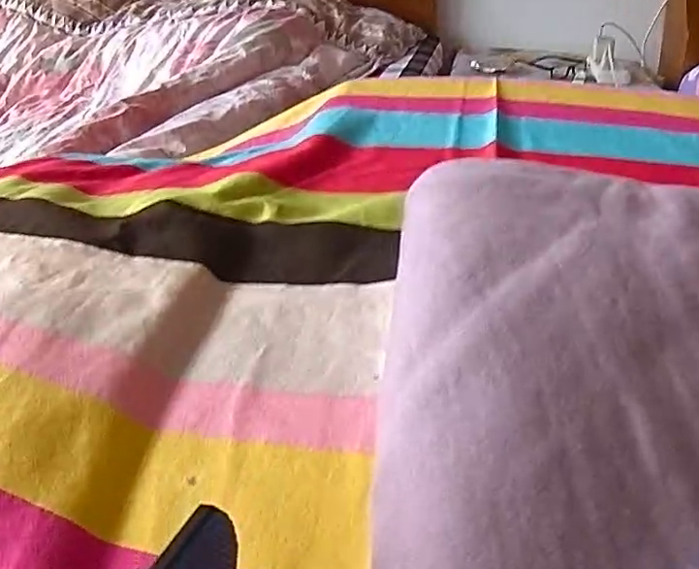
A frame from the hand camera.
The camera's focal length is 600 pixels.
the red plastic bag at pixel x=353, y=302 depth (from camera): Red plastic bag not visible.
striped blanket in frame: YES.
